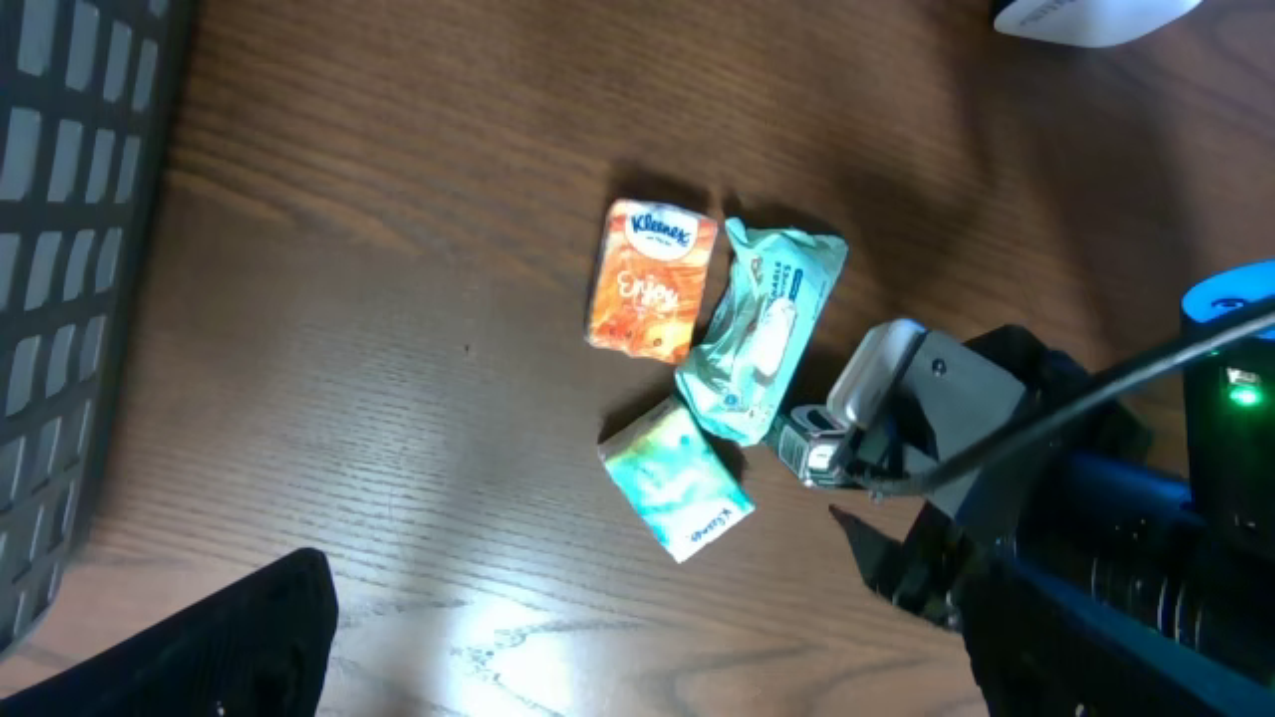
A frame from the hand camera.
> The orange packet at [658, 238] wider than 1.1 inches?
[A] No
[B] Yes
B
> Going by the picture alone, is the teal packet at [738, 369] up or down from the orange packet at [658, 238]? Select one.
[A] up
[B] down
B
